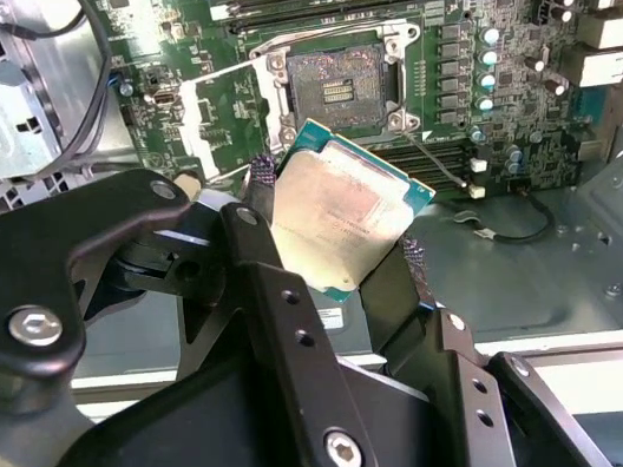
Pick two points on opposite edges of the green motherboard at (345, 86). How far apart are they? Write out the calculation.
True span ≈ 30.0 cm
Opposite edges: (119, 86), (607, 86)
Span in pixels = 607 − 119 = 488 px
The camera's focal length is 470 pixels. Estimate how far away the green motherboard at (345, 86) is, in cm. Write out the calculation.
Distance from the camera = focal length × true span ÷ span in pixels = 470 × 30.0 ÷ 488 = 28.9 cm
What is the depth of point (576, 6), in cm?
26.4
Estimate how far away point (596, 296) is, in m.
0.24
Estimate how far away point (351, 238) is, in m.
0.14
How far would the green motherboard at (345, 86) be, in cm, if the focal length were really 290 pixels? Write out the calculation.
Distance from the camera = focal length × true span ÷ span in pixels = 290 × 30.0 ÷ 488 = 17.8 cm
